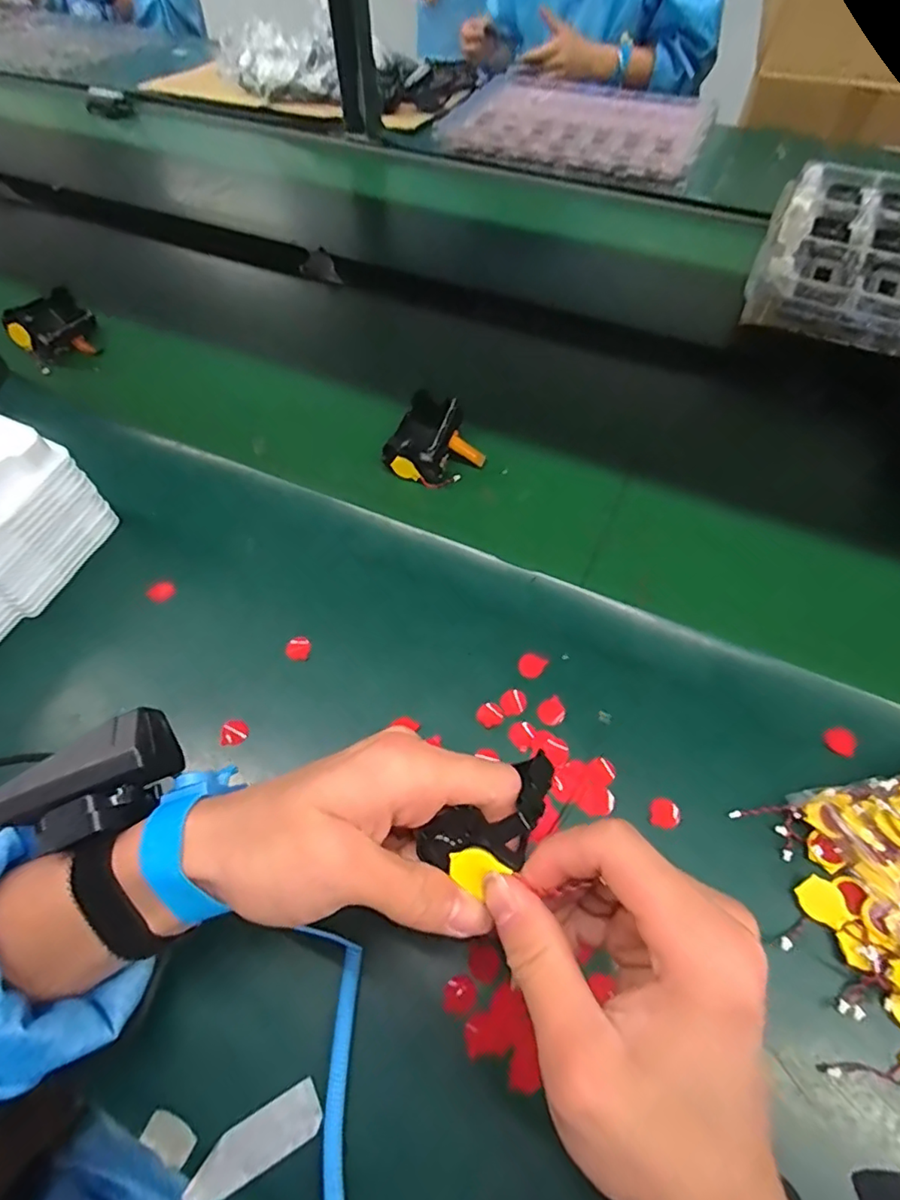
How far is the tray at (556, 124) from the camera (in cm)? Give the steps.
Edges: (440, 118), (695, 162)
Actual span ≈ 39.9 cm
Span in pixels = √((695 − 440)² + (162 − 118)²) = 259 px
Focal length ≈ 570 px
Depth = focal length × actual span / span in pixels = 570 × 39.9 / 259 = 87.8 cm
